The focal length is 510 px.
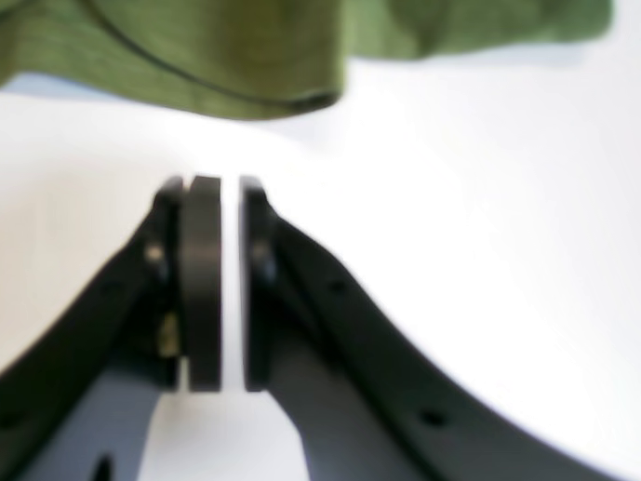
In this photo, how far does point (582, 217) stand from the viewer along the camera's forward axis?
0.16m

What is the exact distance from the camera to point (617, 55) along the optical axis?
16.9 centimetres

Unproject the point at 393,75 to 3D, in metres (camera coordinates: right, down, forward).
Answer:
(0.021, -0.050, 0.160)

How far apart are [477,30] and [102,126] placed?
0.379 feet

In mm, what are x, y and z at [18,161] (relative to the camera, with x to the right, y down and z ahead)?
(-90, -24, 138)

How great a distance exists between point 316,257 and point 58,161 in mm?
95

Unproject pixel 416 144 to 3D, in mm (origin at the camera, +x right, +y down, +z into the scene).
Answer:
(27, -28, 157)

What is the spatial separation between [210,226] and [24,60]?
0.291ft

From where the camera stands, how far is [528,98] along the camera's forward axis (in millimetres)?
164

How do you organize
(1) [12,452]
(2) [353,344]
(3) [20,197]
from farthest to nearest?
(3) [20,197]
(2) [353,344]
(1) [12,452]

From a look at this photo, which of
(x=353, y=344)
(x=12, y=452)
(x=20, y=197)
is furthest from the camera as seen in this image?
(x=20, y=197)

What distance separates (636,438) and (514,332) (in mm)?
41

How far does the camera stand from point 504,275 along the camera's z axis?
0.504 feet

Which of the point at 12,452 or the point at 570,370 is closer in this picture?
the point at 12,452

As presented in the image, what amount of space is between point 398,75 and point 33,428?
0.460 feet

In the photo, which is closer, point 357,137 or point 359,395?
point 359,395

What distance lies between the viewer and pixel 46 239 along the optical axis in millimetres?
137

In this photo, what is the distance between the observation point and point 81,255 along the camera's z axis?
138 mm

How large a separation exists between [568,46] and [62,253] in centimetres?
16.3

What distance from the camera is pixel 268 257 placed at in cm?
9.0

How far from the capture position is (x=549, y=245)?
0.16 meters

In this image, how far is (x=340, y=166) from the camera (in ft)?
0.50

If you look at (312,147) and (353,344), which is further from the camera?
(312,147)
